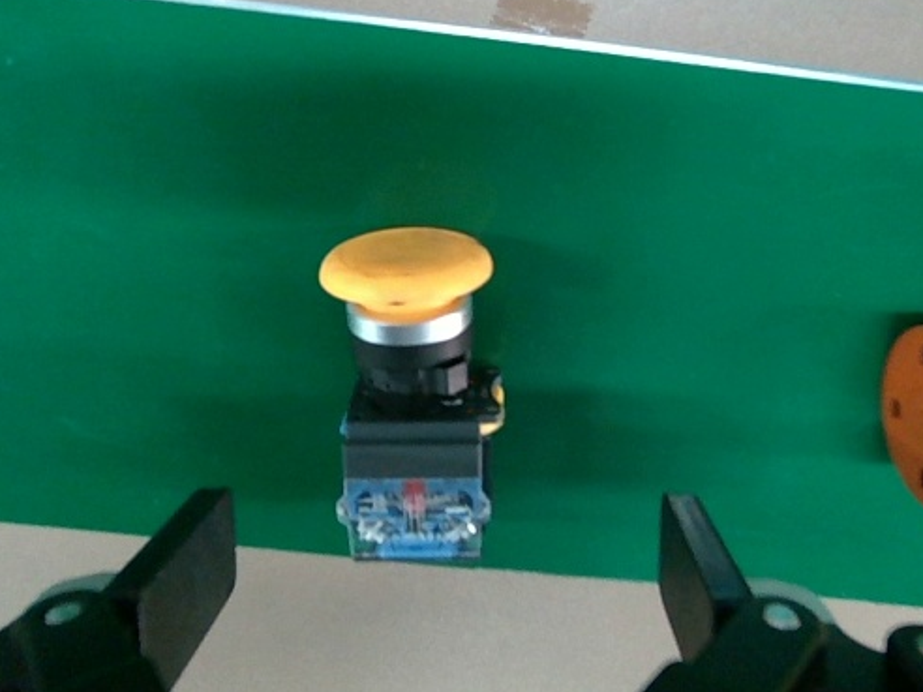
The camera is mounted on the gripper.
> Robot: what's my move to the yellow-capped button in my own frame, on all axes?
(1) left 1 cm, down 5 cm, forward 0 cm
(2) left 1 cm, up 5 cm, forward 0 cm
2
